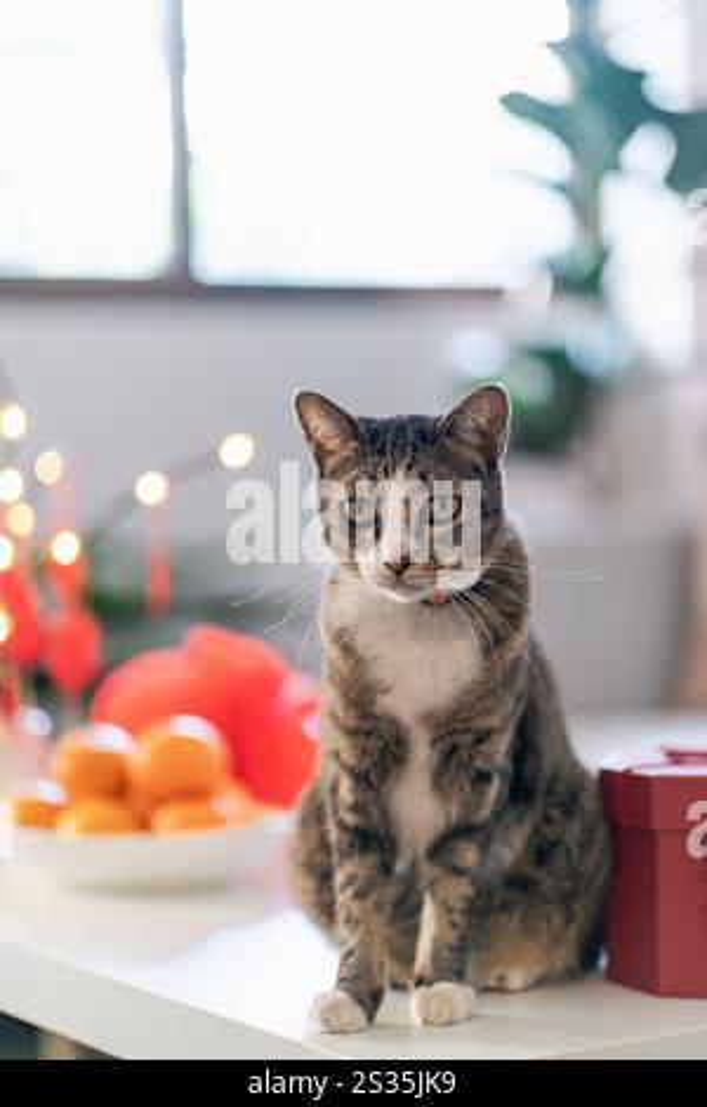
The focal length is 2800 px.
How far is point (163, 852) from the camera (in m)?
1.92
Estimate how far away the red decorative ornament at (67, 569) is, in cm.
222.4
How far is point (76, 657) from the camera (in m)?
2.25
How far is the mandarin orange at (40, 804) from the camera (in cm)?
195.5
